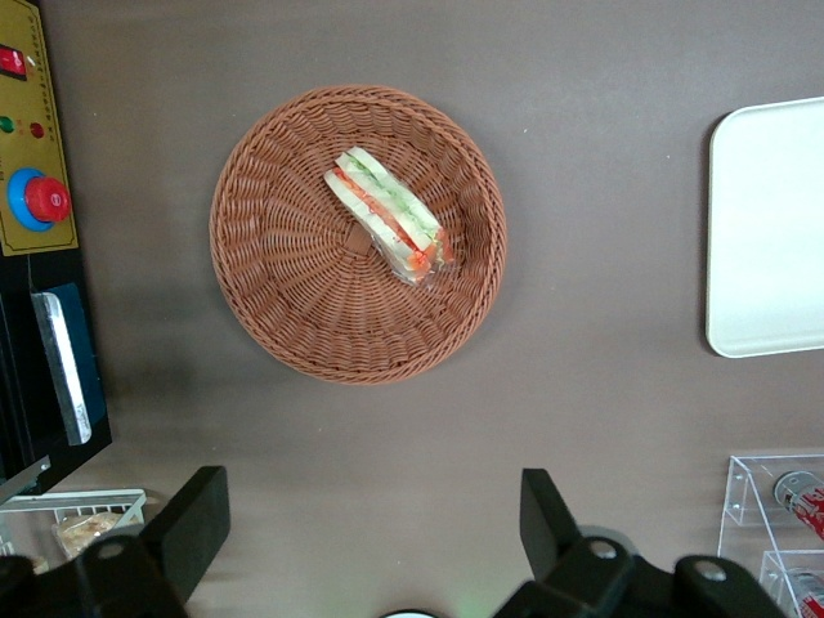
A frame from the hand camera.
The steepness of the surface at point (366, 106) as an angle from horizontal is 61 degrees.
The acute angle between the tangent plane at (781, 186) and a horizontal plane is 2 degrees.
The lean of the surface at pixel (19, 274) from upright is 1 degree.
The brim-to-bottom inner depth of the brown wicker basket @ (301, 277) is 4 centimeters.
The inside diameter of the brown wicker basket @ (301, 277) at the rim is 27 centimeters.
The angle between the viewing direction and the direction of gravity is 14 degrees.
